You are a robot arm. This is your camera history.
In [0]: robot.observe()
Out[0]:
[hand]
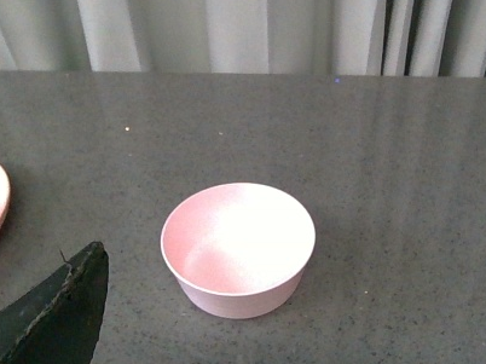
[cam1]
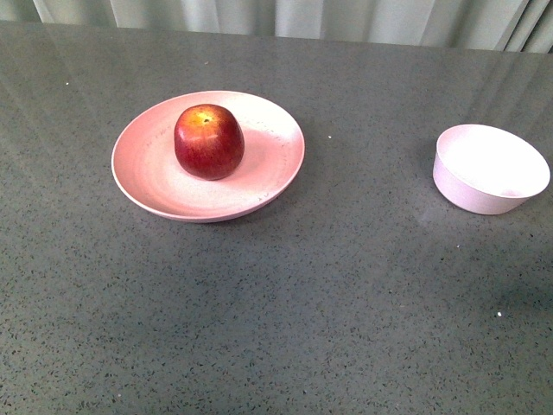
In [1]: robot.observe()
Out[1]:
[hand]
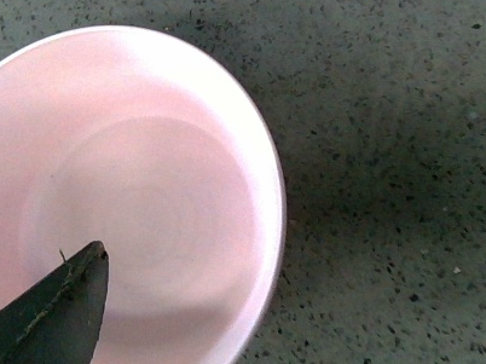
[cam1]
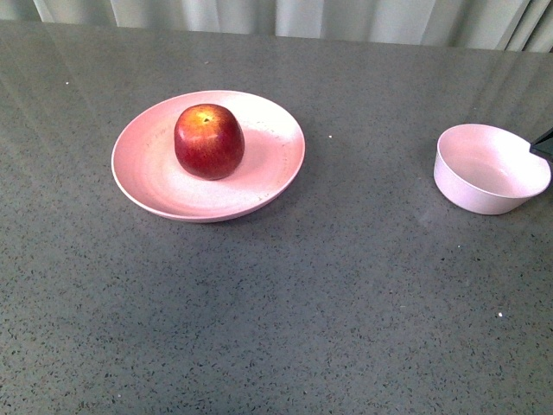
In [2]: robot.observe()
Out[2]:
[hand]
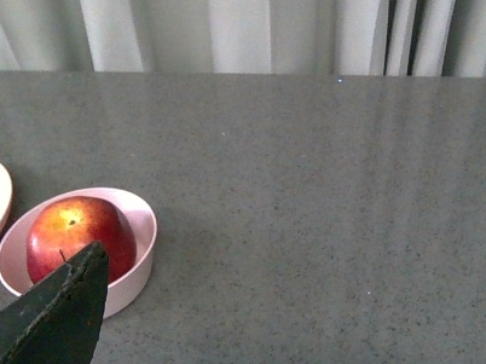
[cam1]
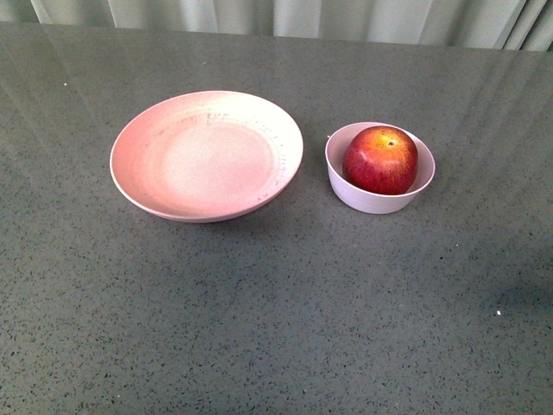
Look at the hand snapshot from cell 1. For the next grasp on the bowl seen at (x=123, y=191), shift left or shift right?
Left, that's it.
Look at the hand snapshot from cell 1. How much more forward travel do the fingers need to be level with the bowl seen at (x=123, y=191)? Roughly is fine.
The bowl seen at (x=123, y=191): 7 centimetres.
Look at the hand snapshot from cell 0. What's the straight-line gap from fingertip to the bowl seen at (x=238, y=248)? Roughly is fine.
Around 33 centimetres to the bowl seen at (x=238, y=248).
